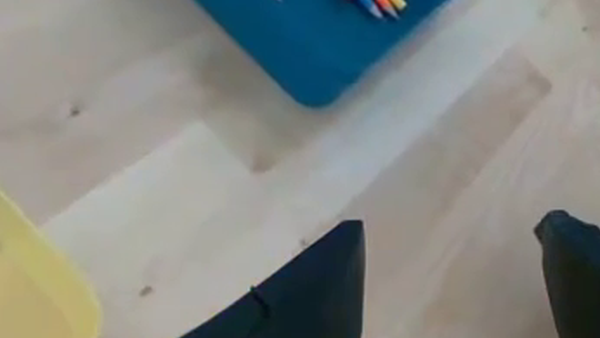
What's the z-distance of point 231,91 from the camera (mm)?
350 millimetres.
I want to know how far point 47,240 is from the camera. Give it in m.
0.291 metres.
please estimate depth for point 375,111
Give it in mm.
376 millimetres.
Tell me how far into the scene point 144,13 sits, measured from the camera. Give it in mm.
353 millimetres.
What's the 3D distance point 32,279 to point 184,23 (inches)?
6.6 inches.
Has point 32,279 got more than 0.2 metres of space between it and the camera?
Yes.
